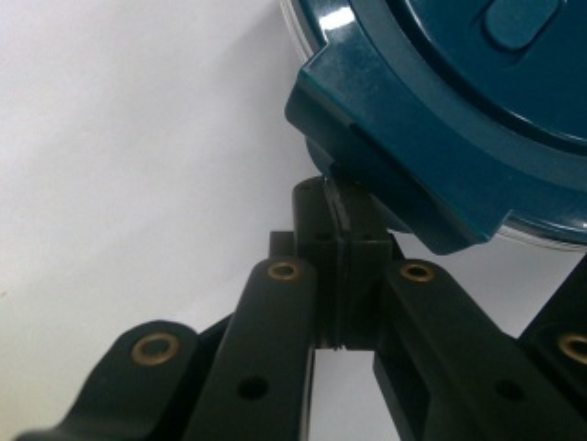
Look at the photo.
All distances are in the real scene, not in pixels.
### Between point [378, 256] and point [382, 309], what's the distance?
1.1 cm

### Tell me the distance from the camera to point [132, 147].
13.6 cm

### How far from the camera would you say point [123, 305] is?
12.7 cm

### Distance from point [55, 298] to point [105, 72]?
7.8 cm

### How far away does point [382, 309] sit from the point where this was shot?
8.0 cm

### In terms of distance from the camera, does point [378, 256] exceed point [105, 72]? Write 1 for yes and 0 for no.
0

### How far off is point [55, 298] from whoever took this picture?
12.4 cm

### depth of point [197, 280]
13.2 cm

